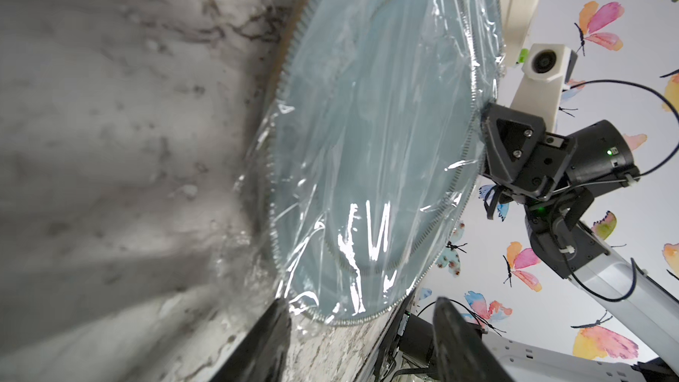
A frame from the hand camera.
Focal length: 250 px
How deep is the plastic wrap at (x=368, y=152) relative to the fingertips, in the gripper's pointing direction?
Approx. 0.043 metres.

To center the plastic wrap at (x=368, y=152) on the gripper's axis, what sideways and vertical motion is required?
Right: 0.005 metres, up: 0.040 metres.

